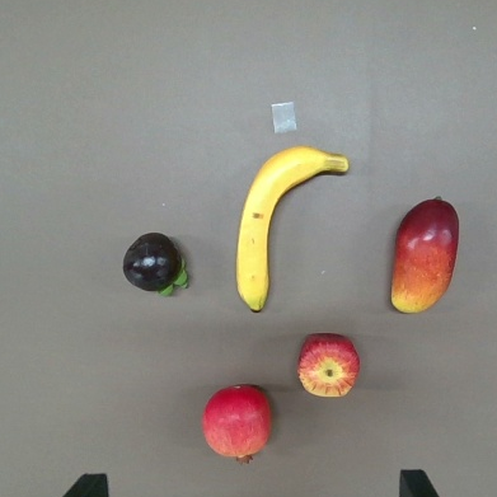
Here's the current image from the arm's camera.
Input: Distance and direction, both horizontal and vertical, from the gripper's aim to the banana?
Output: 0.6 in right and 6.6 in up
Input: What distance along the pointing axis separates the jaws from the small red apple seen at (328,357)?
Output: approx. 13.7 in
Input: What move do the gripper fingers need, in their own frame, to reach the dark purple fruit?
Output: 5.1 in left, 2.6 in up and 13.7 in forward
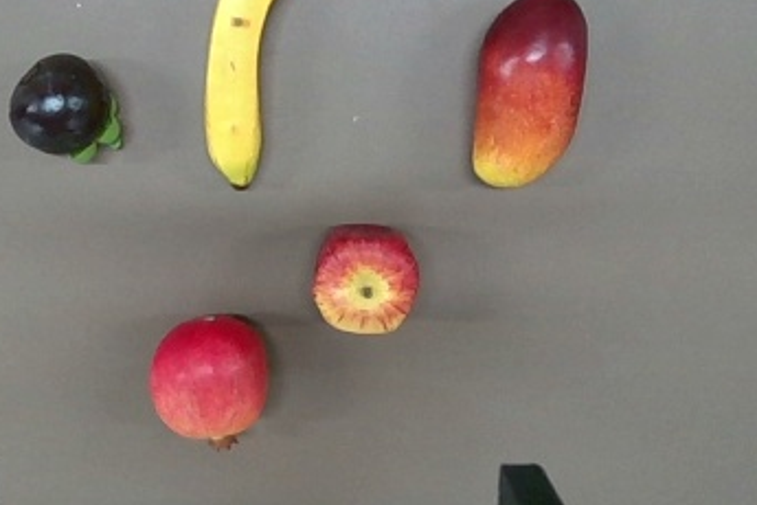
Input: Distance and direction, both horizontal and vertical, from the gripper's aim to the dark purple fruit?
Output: 5.4 in left and 2.5 in up
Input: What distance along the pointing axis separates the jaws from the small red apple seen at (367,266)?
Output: approx. 13.7 in
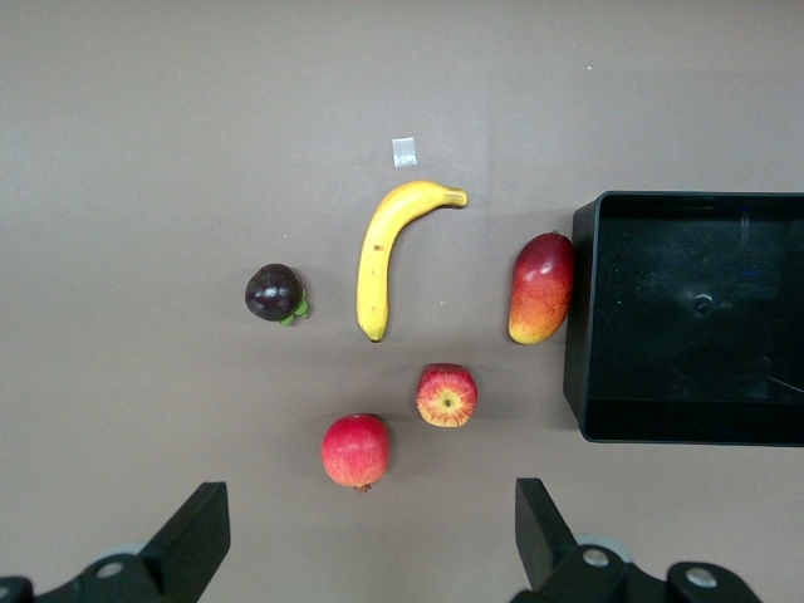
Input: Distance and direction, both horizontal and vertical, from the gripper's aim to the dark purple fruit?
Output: 5.0 in left and 1.9 in up
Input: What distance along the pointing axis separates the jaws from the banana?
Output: approx. 14.2 in
